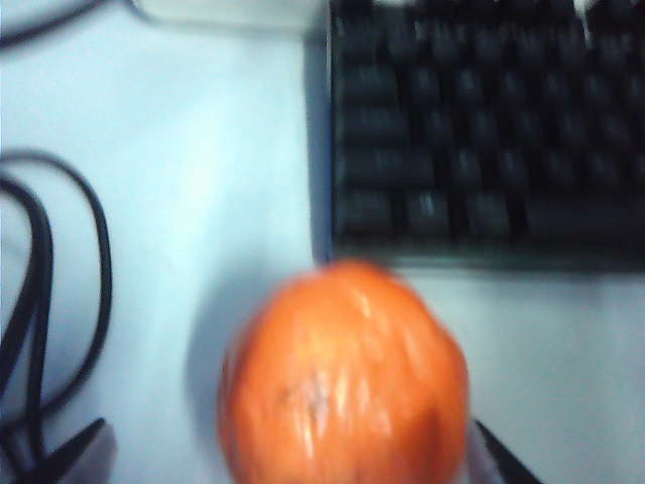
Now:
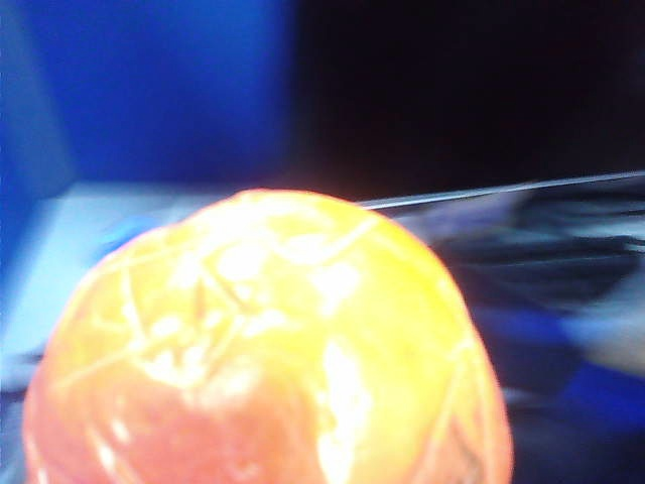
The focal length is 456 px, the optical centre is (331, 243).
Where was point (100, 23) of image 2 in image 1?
out of view
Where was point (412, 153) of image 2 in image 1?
out of view
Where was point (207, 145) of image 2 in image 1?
out of view
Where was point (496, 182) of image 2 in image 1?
out of view
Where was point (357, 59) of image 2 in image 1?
out of view
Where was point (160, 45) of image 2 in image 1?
out of view
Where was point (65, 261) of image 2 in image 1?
out of view
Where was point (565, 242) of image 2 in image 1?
out of view
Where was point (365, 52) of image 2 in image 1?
out of view
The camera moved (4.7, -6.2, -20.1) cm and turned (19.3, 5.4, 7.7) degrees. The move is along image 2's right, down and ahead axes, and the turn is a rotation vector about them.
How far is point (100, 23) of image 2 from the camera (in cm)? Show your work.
Match in image 1: out of view, so can't triangulate
Estimated depth ≈ 42.0 cm
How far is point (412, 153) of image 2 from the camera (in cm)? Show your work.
Match in image 1: out of view, so can't triangulate
Estimated depth ≈ 34.0 cm
